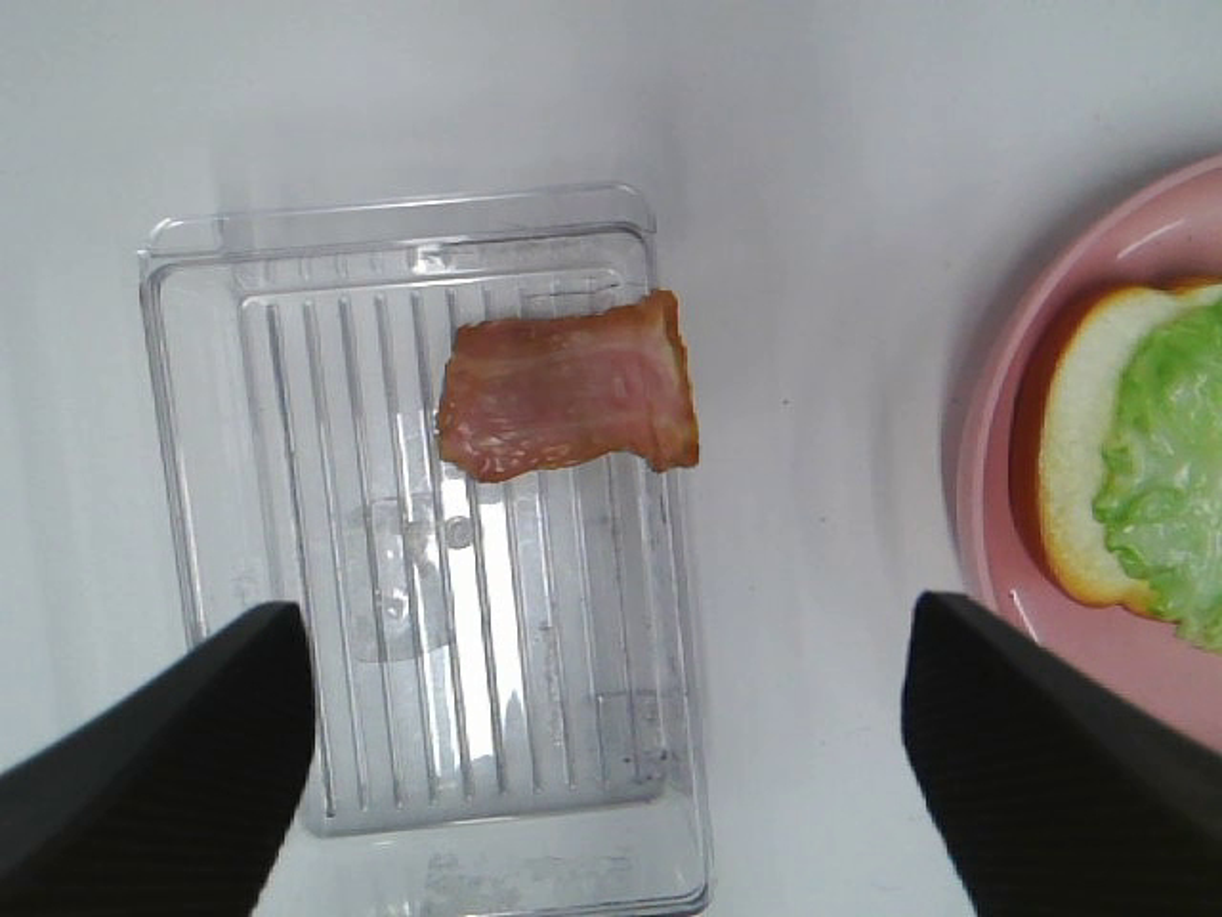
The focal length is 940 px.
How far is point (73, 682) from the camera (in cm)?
29.7
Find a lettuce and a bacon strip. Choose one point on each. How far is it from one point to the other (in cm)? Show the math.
Lettuce: pixel (1156, 505), depth ≈ 27.5 cm
Bacon strip: pixel (545, 392), depth ≈ 28.7 cm
Offset across the image ≈ 18.1 cm
Depth offset = 28.7 − 27.5 = 1.2 cm
Distance = √(offset across the image² + depth offset²) = √(18.1² + 1.2²) = 18.1 cm
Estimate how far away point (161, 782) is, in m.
0.083
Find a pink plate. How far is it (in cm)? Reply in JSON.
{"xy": [1159, 237], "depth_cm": 29.1}
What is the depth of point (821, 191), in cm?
29.6
